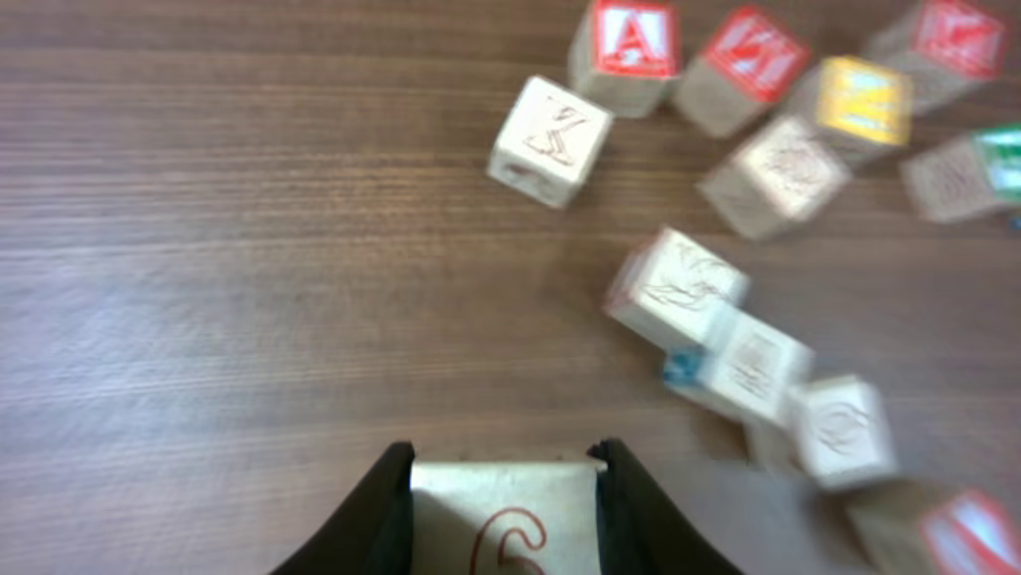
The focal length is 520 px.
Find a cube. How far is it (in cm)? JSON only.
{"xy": [554, 130], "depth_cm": 17.1}
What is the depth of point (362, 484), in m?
0.08
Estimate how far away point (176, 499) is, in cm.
16.2
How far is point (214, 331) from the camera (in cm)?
17.2
